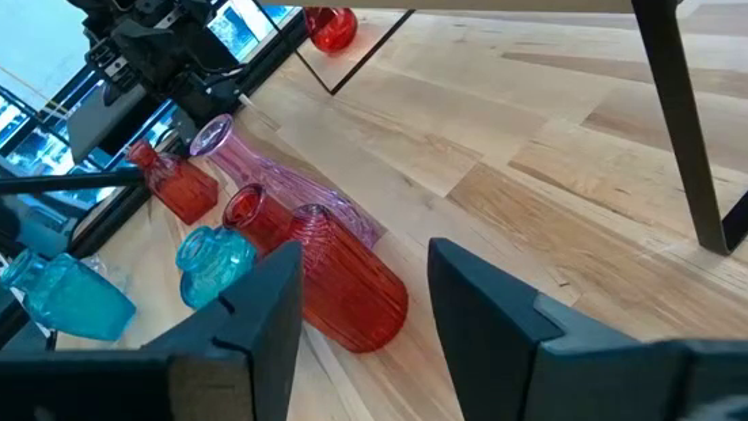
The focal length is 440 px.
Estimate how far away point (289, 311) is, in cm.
8.2
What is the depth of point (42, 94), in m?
2.82
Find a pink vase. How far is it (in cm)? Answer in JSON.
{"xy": [217, 145], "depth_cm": 26.6}
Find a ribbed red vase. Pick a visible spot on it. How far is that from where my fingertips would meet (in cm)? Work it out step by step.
Where the fingertips would meet: at (368, 257), depth ≈ 10.9 cm
Ribbed red vase: at (257, 215), depth ≈ 23.9 cm
Forward = object depth - fingertip depth = 23.9 - 10.9 = 13.0 cm
Right of the fingertips ≈ -4.8 cm
Down from the fingertips ≈ -0.1 cm
Distance = sqrt(forward^2 + right^2 + down^2) = sqrt(13.0^2 + (-4.8)^2 + (-0.1)^2) = 13.9 cm
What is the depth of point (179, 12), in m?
0.51
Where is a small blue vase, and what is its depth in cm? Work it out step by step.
Location: (76, 304)
Edge pixels: (15, 260), (120, 335)
Apparent span = sqrt((120 - 15)^2 + (335 - 260)^2) = 129 px
True span ≈ 13.4 cm
Distance from the camera = focal length * true span / apparent span = 440 * 13.4 / 129 = 45.7 cm
